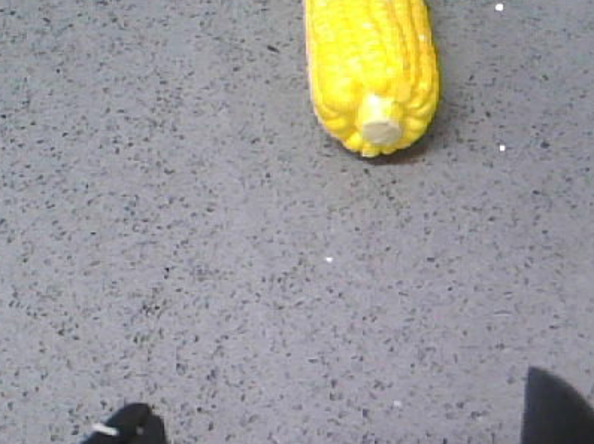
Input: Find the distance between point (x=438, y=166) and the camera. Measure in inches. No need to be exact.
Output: Roughly 12 inches from the viewpoint.
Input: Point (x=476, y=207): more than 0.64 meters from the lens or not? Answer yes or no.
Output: No.
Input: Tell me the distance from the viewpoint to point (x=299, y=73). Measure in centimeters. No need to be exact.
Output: Maybe 33 centimeters.
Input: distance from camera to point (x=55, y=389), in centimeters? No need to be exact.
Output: Point (x=55, y=389) sits about 25 centimeters away.
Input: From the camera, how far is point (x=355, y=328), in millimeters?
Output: About 259 millimeters.
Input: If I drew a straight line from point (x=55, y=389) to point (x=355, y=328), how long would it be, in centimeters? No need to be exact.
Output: Around 10 centimeters, point to point.
